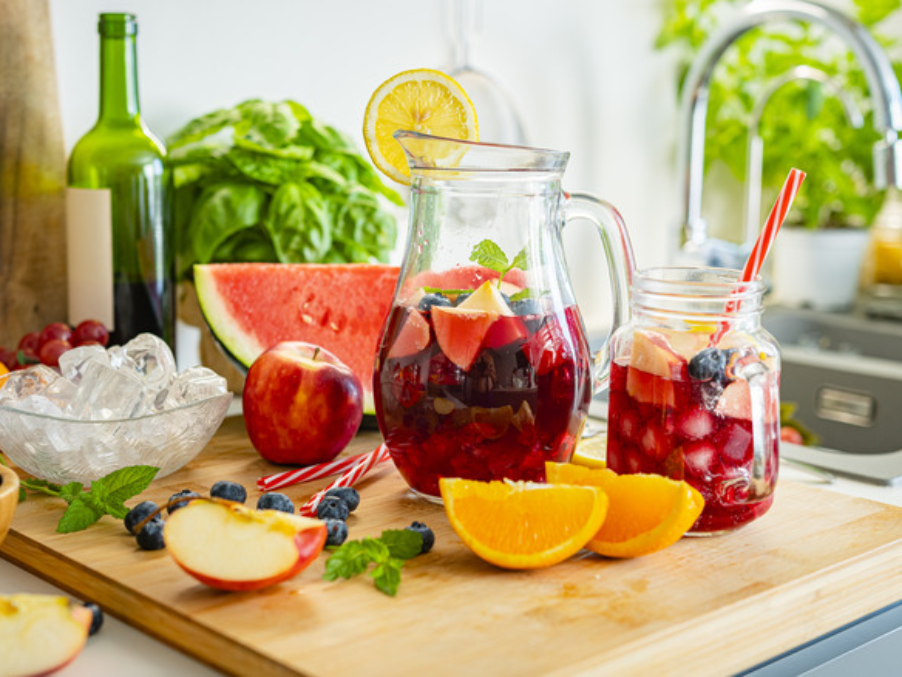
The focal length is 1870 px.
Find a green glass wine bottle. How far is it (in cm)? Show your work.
Pixel: (119, 206)
Edges: (113, 14), (122, 342)
Size in pixels = √((122 - 113)² + (342 - 14)²) = 328 px
Real size ≈ 23.3 cm
Depth = focal length × real size / size in pixels = 1870 × 23.3 / 328 = 132.8 cm
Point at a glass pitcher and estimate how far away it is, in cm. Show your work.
Pixel: (490, 317)
Edges: (474, 478), (505, 147)
Size in pixels = √((505 - 474)² + (478 - 147)²) = 332 px
Real size ≈ 19.6 cm
Depth = focal length × real size / size in pixels = 1870 × 19.6 / 332 = 110.4 cm
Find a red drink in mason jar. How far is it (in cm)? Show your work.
Pixel: (698, 393)
Edges: (674, 269), (723, 532)
Size in pixels = √((723 - 674)² + (532 - 269)²) = 268 px
Real size ≈ 15.3 cm
Depth = focal length × real size / size in pixels = 1870 × 15.3 / 268 = 106.8 cm
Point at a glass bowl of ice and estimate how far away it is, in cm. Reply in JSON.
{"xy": [102, 411], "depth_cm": 113.0}
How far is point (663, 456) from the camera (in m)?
1.074
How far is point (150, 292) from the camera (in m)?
1.351
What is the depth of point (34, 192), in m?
1.361
